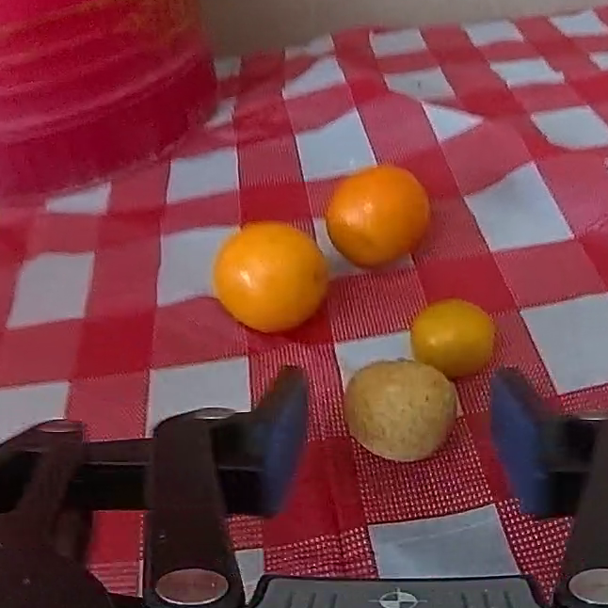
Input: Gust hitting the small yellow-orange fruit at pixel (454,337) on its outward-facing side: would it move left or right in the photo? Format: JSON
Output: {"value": "left"}
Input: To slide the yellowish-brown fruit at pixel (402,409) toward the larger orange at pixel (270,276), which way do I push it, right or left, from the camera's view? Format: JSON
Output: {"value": "left"}
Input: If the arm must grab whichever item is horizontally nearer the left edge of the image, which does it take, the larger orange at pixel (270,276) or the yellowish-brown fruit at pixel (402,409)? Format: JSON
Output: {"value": "the larger orange"}
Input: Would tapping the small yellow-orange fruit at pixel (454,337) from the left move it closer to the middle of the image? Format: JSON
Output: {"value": "no"}
